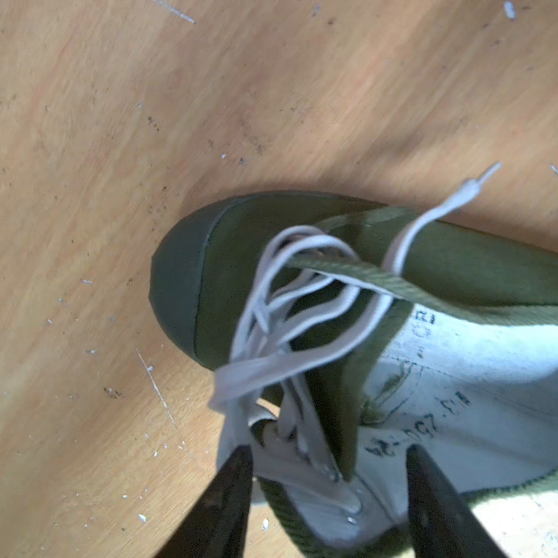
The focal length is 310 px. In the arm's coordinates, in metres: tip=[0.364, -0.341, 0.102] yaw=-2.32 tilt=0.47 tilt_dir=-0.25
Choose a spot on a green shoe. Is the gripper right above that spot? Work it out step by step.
Green shoe: pixel (483, 349)
Going straight down, the gripper lands at: (356, 365)
Gap right in the picture ≈ 0.061 m
Gap up in the picture ≈ 0.018 m
Picture right, in the arm's axes = (cos(yaw), sin(yaw)) = (cos(-2.32), sin(-2.32)) = (-0.681, -0.732)
Picture up, in the arm's axes = (-sin(yaw), cos(yaw)) = (0.732, -0.681)
Move = gap right * picture right + gap up * picture up = 0.061 * (-0.681, -0.732) + 0.018 * (0.732, -0.681) = (-0.028, -0.057) m
Target = tip + move = (0.364, -0.341) + (-0.028, -0.057) = (0.336, -0.398) m
Distance to move = sqrt((-0.028)^2 + (-0.057)^2) = 0.064 m
Lined up (within 0.02 m)? 0.064 >= 0.02, so no
